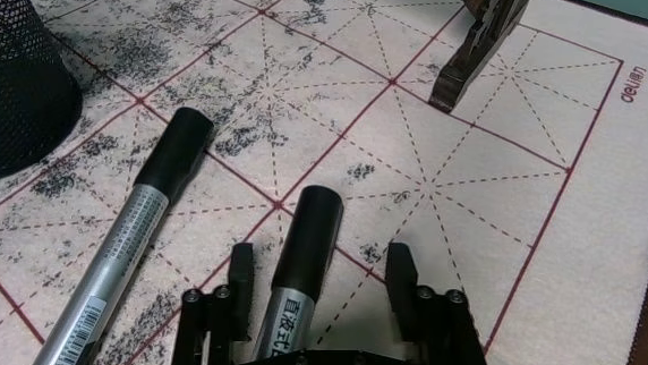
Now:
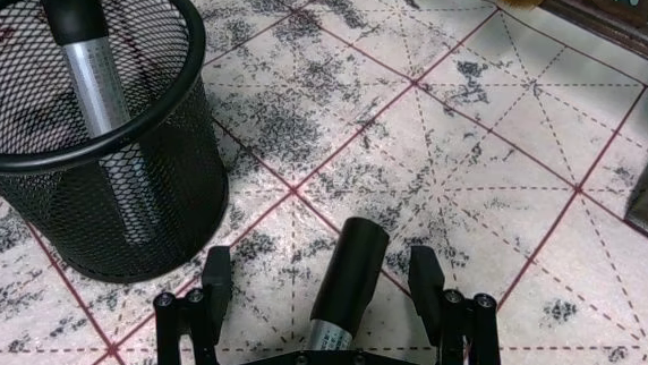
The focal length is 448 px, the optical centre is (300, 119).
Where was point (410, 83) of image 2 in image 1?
[258, 12]
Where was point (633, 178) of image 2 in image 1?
[439, 70]
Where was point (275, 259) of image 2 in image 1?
[116, 153]
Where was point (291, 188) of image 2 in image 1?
[138, 99]
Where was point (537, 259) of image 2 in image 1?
[347, 135]
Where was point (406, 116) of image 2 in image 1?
[249, 37]
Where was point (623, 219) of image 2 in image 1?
[427, 101]
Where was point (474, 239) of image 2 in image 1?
[294, 125]
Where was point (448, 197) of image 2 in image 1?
[277, 96]
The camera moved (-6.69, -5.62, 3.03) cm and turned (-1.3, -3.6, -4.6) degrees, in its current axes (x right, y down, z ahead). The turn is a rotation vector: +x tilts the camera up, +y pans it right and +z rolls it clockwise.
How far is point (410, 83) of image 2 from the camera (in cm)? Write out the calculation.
Match in image 1: (258, 12)
Lens distortion: small
With the camera's turn undone = (258, 12) rotated by (1.3, 3.6, 4.6) degrees = (295, 0)
Parallax in x = 295 - 410 = -115 px
Pixels from centre = 295 - 300 = -5 px
Depth = (focal length * move right - pixels from centre * move ahead) / parallax = (448 * (-6.69) - (-5) * 3.03) / (-115) = (-2997.12 - (-15.15)) / (-115) = -2981.97 / (-115) = 25.9 cm
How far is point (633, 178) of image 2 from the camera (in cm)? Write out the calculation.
Match in image 1: (439, 70)
Lens distortion: small
With the camera's turn undone = (439, 70) rotated by (1.3, 3.6, 4.6) degrees = (475, 71)
Parallax in x = 475 - 633 = -158 px
Pixels from centre = 475 - 300 = 175 px
Depth = (focal length * move right - pixels from centre * move ahead) / parallax = (448 * (-6.69) - 175 * 3.03) / (-158) = (-2997.12 - 530.25) / (-158) = -3527.37 / (-158) = 22.3 cm
